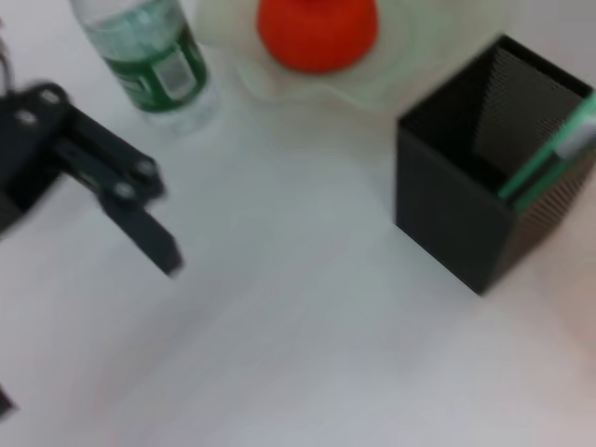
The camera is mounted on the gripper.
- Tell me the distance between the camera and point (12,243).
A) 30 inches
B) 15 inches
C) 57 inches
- B
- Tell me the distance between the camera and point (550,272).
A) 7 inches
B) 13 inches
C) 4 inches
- B
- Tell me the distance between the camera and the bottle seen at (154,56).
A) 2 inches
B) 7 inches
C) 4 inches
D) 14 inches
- D
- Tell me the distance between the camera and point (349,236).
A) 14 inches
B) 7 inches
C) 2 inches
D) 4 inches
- A
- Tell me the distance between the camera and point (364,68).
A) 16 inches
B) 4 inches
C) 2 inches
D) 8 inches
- A
